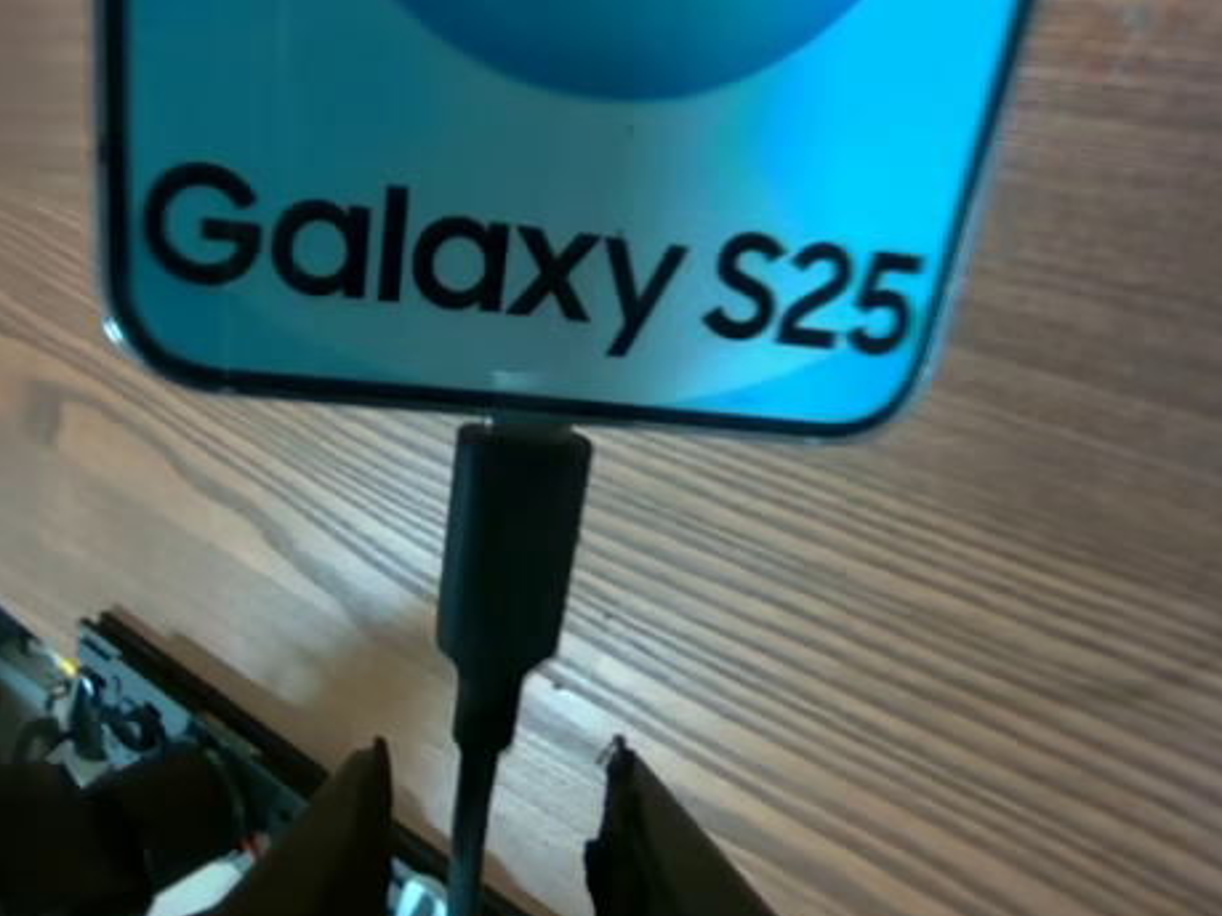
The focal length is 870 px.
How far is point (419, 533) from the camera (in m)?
0.373
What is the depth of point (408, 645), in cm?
38.5
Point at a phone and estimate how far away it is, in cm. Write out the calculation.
Position in the image: (573, 209)
Edge pixels: (102, 218), (973, 218)
Size in pixels = 973 − 102 = 871 px
Real size ≈ 6.8 cm
Distance = focal length × real size / size in pixels = 870 × 6.8 / 871 = 6.8 cm
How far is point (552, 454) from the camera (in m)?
0.079
